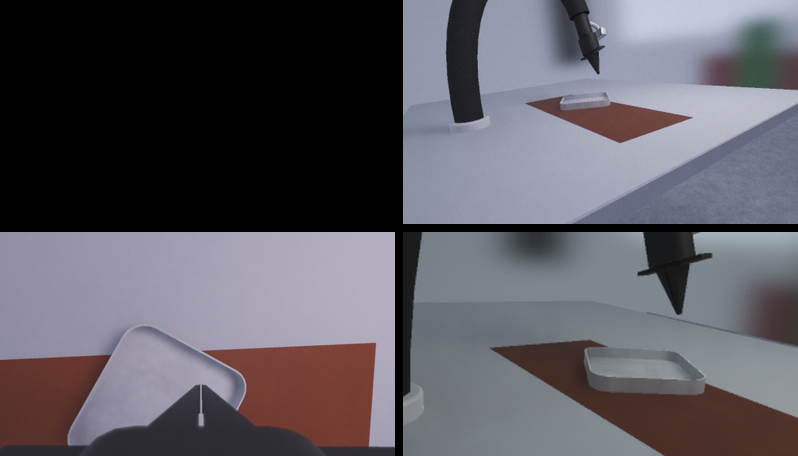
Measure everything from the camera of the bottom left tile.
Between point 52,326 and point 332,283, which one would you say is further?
point 332,283

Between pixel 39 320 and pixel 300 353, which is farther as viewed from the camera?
pixel 300 353

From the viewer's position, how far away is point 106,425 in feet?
0.61

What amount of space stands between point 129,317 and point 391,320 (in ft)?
1.41

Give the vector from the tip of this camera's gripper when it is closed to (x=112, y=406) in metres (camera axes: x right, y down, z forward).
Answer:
(-0.097, 0.039, 0.066)

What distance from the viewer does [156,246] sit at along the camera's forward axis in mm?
188

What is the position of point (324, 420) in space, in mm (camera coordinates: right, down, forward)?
(203, 123, 269)

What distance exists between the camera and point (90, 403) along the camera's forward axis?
18.0 centimetres

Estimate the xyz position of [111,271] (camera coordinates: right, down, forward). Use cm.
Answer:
(-9.2, -7.7, 17.9)

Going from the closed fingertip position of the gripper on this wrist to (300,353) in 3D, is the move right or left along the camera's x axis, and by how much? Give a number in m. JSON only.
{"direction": "right", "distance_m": 0.151}

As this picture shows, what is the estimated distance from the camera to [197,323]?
20.6cm

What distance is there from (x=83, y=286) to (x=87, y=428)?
5.92 inches

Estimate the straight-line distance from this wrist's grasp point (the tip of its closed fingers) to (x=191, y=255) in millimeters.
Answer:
157

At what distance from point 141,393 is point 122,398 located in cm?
2.1

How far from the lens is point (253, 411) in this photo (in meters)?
0.23

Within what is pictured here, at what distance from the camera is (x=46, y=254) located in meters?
0.16

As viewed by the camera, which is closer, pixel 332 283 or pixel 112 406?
pixel 112 406

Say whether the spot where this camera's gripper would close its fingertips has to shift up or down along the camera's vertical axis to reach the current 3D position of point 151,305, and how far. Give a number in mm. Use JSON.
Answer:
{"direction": "up", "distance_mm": 74}

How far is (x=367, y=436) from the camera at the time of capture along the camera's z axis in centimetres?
29.7

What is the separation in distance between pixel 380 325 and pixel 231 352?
0.28 m

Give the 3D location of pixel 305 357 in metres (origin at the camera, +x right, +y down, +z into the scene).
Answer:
(0.162, 0.020, 0.251)

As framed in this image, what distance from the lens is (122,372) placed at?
0.18 m

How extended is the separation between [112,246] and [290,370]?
274mm

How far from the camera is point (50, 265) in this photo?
16.5cm

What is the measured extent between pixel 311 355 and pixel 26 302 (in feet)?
1.17
